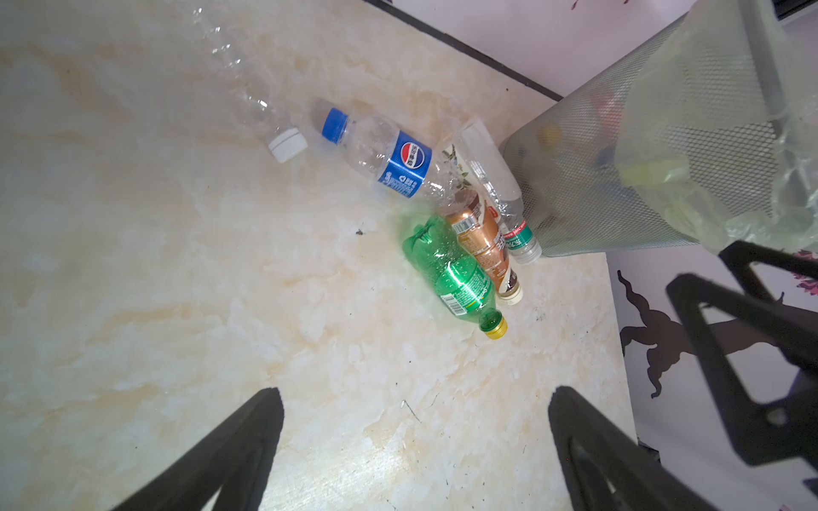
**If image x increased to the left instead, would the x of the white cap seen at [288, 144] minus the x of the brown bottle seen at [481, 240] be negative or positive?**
Positive

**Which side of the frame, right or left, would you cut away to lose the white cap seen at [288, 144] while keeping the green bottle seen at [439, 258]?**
Left

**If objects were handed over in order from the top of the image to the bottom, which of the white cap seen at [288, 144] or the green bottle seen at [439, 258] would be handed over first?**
The white cap

